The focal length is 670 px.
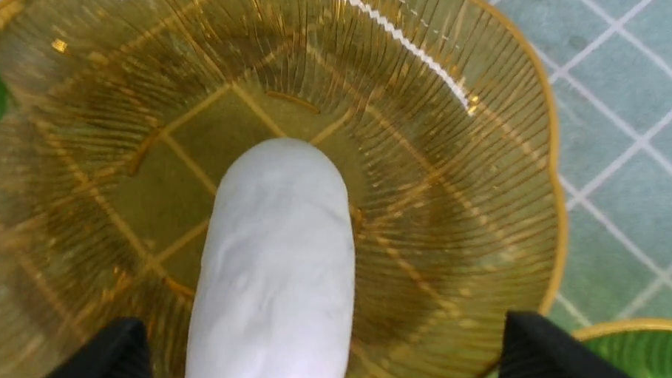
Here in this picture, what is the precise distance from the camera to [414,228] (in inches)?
10.98

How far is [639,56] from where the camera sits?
31.4 cm

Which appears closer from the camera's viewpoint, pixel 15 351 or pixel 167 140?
pixel 15 351

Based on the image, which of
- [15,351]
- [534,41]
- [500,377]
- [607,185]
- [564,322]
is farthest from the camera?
[534,41]

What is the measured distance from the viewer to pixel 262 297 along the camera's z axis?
210 mm

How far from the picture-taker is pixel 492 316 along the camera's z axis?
0.24m

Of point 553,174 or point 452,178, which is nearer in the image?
point 553,174

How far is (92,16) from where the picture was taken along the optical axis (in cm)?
29.7

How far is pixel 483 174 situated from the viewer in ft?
0.88

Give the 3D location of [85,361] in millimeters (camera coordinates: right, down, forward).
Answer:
(-36, 25, 96)

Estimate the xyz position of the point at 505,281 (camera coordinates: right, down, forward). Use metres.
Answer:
(0.061, 0.033, 0.245)

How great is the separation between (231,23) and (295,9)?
0.102 feet

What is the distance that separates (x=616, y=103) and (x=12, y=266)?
0.27 metres

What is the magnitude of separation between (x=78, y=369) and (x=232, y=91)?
224mm

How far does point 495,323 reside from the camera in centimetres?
23.5

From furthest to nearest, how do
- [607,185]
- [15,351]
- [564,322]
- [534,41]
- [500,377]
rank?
[534,41], [607,185], [564,322], [15,351], [500,377]

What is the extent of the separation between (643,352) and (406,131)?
0.405 ft

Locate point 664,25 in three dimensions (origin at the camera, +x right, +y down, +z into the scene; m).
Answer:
(0.152, -0.076, 0.320)

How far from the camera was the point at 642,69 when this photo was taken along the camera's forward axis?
0.31m

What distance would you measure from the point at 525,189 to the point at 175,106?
15.6cm

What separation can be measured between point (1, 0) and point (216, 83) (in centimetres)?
9.4

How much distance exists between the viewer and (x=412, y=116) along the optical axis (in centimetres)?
29.1

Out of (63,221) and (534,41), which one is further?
(534,41)
